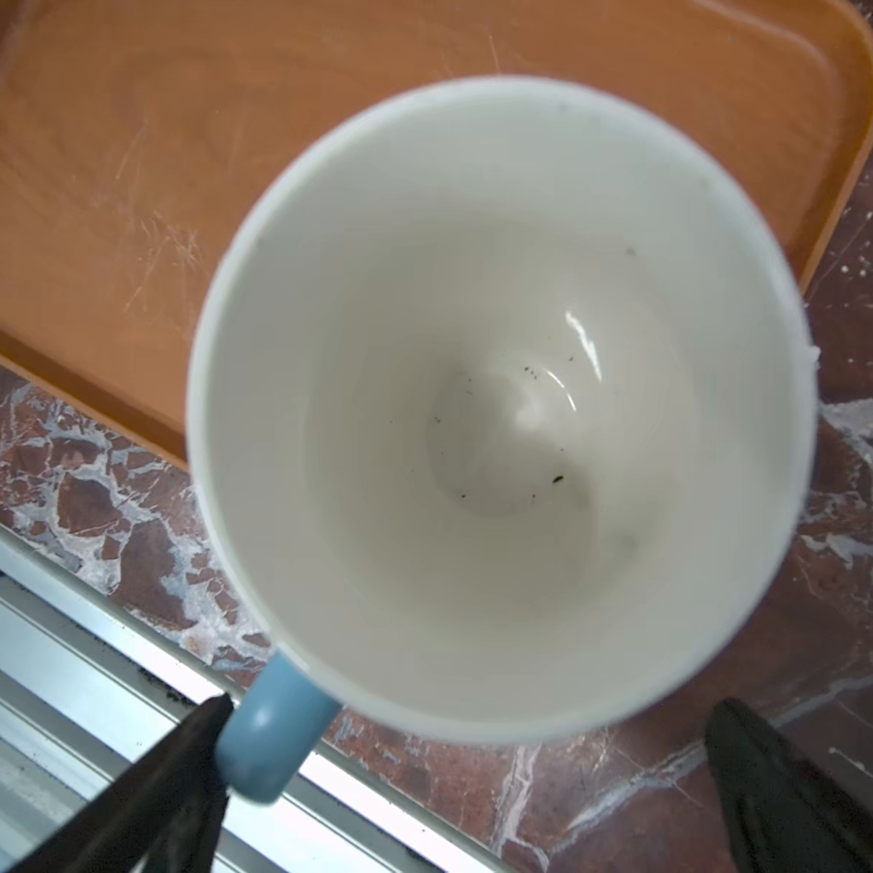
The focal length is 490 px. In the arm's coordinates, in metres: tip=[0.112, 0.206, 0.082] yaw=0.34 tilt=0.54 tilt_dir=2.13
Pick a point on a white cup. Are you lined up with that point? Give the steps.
White cup: at (500, 383)
Spot straight below the gripper: (488, 610)
Offset right in the picture ~ 0.006 m
Offset up in the picture ~ 0.071 m
Picture right, in the arm's axes = (cos(yaw), sin(yaw)) = (cos(0.34), sin(0.34)) = (0.943, 0.333)
Picture up, in the arm's axes = (-sin(yaw), cos(yaw)) = (-0.333, 0.943)
Move = offset right * picture right + offset up * picture up = 0.006 * (0.943, 0.333) + 0.071 * (-0.333, 0.943) = (-0.018, 0.069) m
Goal = tip + move = (0.112, 0.206) + (-0.018, 0.069) = (0.094, 0.275) m
Distance to move = sqrt((-0.018)**2 + 0.069**2) = 0.071 m
Lined up (within 0.02 m)? 0.071 >= 0.02, so no
